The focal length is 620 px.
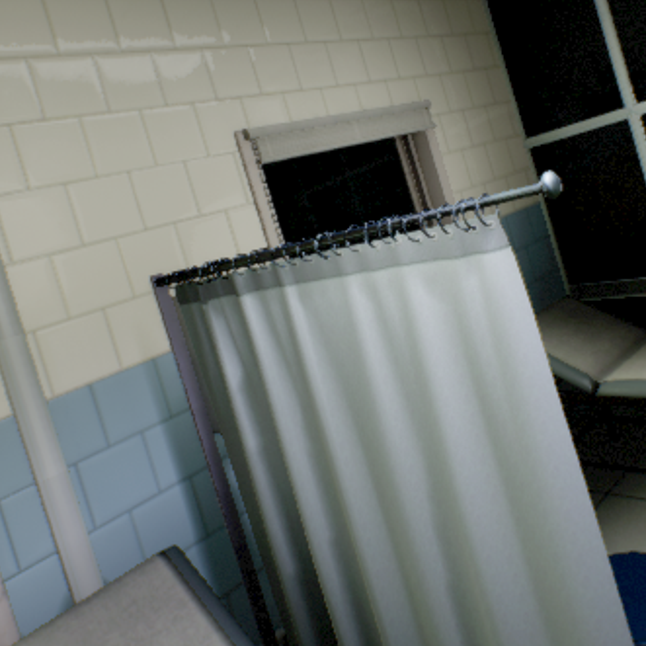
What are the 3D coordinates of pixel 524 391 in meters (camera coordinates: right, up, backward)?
(0.40, -0.13, -1.24)

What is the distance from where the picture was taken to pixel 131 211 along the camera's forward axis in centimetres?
257

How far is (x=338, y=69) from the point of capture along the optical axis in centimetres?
323

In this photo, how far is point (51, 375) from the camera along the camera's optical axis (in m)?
2.40

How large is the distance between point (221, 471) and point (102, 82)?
5.24 ft

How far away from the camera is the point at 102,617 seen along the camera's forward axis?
2182 mm

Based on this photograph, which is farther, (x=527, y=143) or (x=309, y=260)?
(x=527, y=143)

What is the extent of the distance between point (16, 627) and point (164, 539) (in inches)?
20.6

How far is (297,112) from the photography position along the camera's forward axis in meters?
3.06

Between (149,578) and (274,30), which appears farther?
(274,30)

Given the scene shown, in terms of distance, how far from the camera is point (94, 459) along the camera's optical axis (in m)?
2.49

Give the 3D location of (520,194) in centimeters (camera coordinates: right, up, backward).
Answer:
(36, 24, -109)

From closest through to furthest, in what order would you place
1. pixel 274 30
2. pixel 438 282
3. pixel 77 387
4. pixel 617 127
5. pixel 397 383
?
pixel 438 282 < pixel 397 383 < pixel 77 387 < pixel 274 30 < pixel 617 127

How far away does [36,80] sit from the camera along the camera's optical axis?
92.8 inches

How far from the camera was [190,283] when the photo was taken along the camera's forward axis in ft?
6.89

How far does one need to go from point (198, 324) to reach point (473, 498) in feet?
3.65

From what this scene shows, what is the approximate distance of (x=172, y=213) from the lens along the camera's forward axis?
267 centimetres

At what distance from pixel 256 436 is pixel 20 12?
5.97 feet

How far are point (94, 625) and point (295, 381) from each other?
1.00 m

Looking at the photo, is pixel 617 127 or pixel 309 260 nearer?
pixel 309 260

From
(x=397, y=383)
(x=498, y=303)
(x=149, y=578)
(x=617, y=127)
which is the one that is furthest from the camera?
(x=617, y=127)

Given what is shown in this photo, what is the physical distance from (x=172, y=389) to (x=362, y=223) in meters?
1.44

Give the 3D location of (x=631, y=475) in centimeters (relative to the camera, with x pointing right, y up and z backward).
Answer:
(180, -86, -369)
